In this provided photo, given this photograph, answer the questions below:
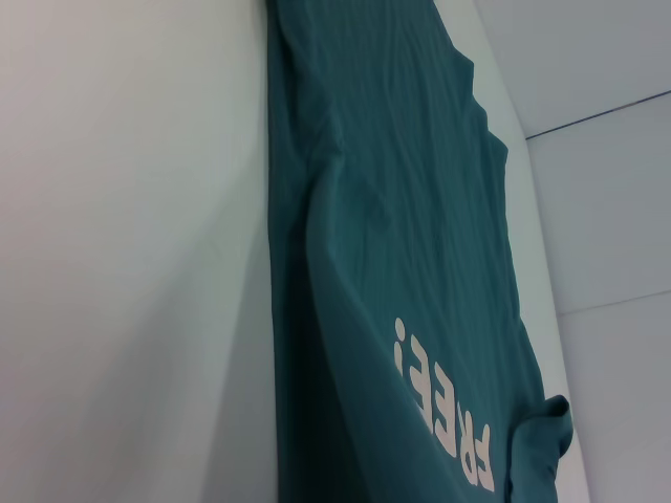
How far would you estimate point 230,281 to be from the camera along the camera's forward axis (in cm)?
22.1

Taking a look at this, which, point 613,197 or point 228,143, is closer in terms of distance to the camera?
point 228,143

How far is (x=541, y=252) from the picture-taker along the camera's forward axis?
1053 mm

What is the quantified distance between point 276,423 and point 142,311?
72mm

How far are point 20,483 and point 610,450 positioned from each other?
0.919 meters

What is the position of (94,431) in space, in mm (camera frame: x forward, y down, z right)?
(154, 42, -56)

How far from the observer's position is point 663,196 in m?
1.037

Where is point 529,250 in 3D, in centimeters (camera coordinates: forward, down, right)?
(93.2, -0.8, 29.3)

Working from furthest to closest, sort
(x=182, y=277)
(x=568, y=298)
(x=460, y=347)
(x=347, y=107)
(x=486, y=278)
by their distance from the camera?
(x=568, y=298) > (x=486, y=278) > (x=460, y=347) > (x=347, y=107) > (x=182, y=277)

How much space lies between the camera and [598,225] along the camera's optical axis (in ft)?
3.536

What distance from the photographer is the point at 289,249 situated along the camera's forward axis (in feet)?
0.840

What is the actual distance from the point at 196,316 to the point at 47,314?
0.056 meters

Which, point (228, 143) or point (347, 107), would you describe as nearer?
point (228, 143)

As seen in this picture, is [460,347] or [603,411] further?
[603,411]

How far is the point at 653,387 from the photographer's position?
91.0 cm

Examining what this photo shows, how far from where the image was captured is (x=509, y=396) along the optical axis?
55.9 cm

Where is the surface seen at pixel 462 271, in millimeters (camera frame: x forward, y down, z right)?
(526, 13, 111)

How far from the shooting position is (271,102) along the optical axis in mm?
283

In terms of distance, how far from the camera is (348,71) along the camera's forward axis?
390 millimetres

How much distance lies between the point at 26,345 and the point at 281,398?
0.106 metres

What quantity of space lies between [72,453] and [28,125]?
0.262 feet

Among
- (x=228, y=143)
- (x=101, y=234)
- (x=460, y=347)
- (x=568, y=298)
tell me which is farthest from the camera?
(x=568, y=298)

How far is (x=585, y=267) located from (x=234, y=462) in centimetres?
96.8
